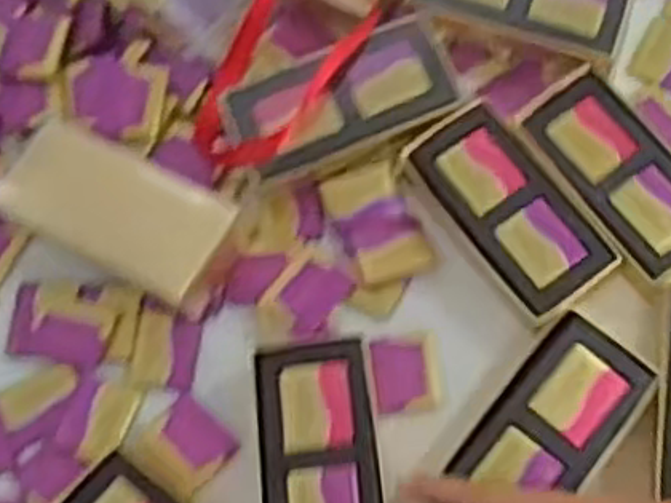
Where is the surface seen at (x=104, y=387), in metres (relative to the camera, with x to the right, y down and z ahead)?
(-0.111, 0.067, 0.533)

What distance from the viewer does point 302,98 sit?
53.2 centimetres

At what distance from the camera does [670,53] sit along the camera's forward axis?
0.544 meters

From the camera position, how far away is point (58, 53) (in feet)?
1.922

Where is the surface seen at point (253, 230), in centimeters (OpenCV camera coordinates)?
(-4.1, -1.1, 54.9)

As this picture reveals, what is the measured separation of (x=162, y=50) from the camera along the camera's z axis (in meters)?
0.584

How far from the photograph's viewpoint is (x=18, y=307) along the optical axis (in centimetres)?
55.8

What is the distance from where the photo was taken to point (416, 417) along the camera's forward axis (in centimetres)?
50.6

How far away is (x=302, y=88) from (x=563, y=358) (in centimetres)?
19.5

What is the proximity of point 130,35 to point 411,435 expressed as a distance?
0.269 metres

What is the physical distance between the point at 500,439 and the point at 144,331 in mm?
193

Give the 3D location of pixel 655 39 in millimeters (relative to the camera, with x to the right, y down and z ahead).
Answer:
(181, -121, 550)

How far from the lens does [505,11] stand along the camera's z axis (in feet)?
1.734

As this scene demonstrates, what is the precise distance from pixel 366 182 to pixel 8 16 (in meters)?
0.224

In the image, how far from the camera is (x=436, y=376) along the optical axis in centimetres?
51.2

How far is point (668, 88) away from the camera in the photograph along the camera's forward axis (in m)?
0.538
